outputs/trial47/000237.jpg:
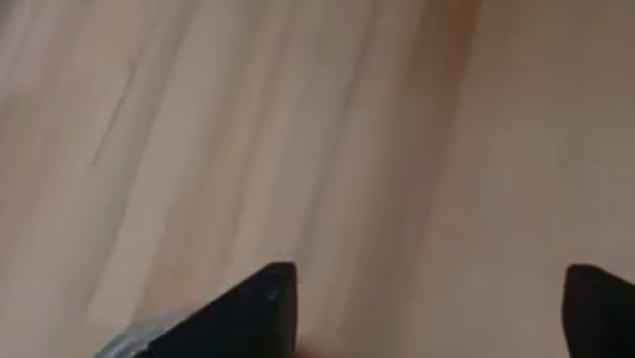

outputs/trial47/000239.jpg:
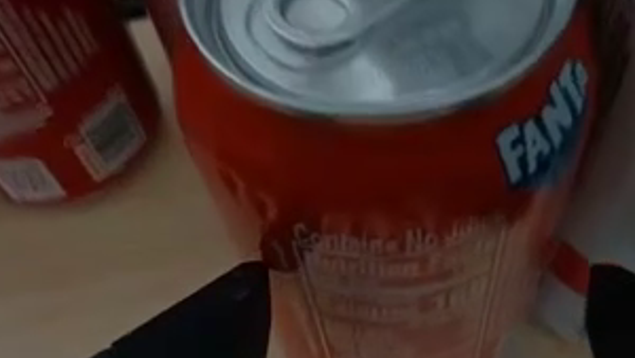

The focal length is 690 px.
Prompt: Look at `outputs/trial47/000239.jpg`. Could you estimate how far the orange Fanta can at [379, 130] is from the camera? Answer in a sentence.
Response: The distance from the camera to the orange Fanta can at [379, 130] is 8.4 cm.

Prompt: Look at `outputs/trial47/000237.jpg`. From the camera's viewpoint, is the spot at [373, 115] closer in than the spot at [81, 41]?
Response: yes

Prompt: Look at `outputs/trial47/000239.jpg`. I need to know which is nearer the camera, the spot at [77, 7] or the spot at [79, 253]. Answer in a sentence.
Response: Between the spot at [77, 7] and the spot at [79, 253], the one that comes first in depth is the spot at [77, 7].

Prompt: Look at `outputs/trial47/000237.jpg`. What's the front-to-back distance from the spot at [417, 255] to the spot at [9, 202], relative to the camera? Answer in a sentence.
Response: Compared with the spot at [417, 255], the spot at [9, 202] is farther from the lens by 6.5 cm.

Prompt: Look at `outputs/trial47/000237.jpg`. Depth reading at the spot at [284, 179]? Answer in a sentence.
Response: In camera coordinates, the spot at [284, 179] has a depth of 30.8 cm.

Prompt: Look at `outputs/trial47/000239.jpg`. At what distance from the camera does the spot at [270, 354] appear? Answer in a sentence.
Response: From where the picture was taken, the spot at [270, 354] is about 19.3 cm away.

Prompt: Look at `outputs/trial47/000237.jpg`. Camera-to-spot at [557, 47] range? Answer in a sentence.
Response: The camera is separated from the spot at [557, 47] by 29.5 cm.

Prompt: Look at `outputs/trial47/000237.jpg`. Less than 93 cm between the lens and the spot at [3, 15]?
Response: yes

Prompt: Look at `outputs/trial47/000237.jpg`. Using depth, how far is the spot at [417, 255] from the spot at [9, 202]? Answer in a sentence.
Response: The spot at [417, 255] and the spot at [9, 202] sit about 20.1 cm from each other.

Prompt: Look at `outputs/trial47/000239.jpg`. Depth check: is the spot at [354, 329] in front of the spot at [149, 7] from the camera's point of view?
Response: yes

